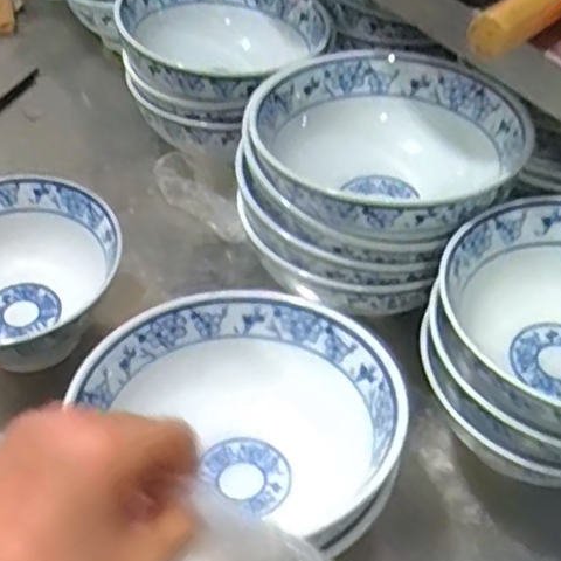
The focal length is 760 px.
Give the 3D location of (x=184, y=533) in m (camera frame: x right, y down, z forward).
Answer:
(-0.038, 0.100, 0.294)

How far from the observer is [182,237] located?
0.79m

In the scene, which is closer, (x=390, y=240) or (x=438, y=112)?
(x=390, y=240)

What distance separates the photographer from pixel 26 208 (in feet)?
2.21

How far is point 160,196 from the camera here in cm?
79.8

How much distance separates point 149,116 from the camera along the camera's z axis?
769 millimetres

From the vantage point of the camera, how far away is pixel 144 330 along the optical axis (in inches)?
21.18

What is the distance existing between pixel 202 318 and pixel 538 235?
0.828 ft

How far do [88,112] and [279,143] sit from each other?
1.573ft

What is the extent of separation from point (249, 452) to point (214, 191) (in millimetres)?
325

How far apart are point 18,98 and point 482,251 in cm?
64.2

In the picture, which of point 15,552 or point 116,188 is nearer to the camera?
point 15,552

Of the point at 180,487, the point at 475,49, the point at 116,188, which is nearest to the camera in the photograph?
the point at 180,487

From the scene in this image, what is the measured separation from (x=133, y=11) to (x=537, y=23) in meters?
0.43

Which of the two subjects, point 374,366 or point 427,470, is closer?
point 374,366

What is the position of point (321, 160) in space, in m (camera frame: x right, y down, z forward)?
(0.035, -0.101, 0.650)

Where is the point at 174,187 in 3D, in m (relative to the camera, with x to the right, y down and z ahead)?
(-0.111, -0.097, 0.789)

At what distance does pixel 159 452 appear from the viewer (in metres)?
0.29

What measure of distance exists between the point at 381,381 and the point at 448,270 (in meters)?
0.09

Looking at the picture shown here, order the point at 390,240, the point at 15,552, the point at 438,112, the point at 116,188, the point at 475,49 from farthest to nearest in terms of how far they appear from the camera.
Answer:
the point at 116,188 → the point at 438,112 → the point at 390,240 → the point at 475,49 → the point at 15,552

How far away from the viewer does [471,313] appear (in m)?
0.54

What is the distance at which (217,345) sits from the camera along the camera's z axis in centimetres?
56.8

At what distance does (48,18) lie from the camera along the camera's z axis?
103.6 centimetres
